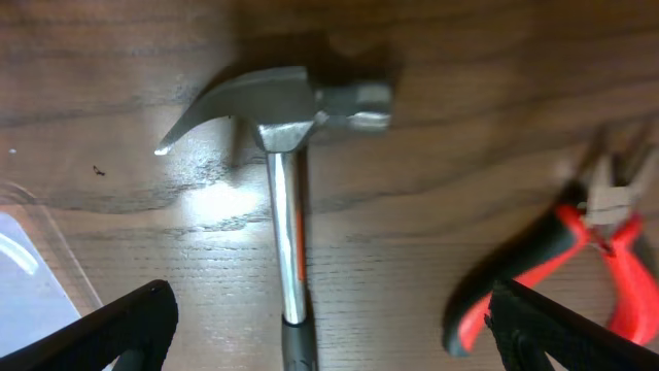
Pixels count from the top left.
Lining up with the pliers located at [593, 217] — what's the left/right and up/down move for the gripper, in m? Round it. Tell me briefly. 0.09 m to the right and 0.01 m up.
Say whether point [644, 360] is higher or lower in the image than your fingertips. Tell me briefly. In the image, point [644, 360] appears lower than the fingertips.
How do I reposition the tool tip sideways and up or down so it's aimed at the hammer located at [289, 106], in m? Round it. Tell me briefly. Shift it 0.01 m to the left and 0.05 m up.
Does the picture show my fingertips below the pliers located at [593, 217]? Yep.
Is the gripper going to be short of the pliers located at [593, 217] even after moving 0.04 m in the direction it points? Nope.
